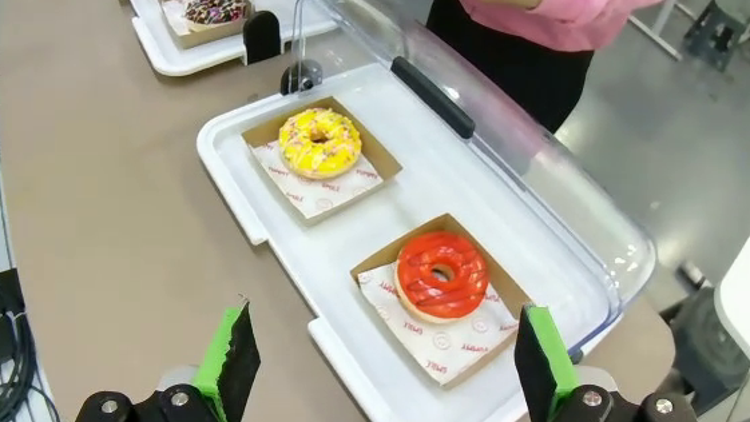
Vertical direction in the photo, the red donut at (443, 274) to the yellow donut at (320, 140): up.
The horizontal direction the cardboard box at (190, 36) must move in the image to reach the red donut at (443, 274) is right.
The way the brown box at (264, 134) must go, vertically in the frame, to land at the red donut at (443, 274) is down.
The horizontal direction the brown box at (264, 134) must move in the image to reach the red donut at (443, 274) is right.
The yellow donut at (320, 140), when compared with the cardboard box at (190, 36) in the photo, sits on the right.
The vertical direction in the picture that takes the yellow donut at (320, 140) to the cardboard box at (190, 36) is up.
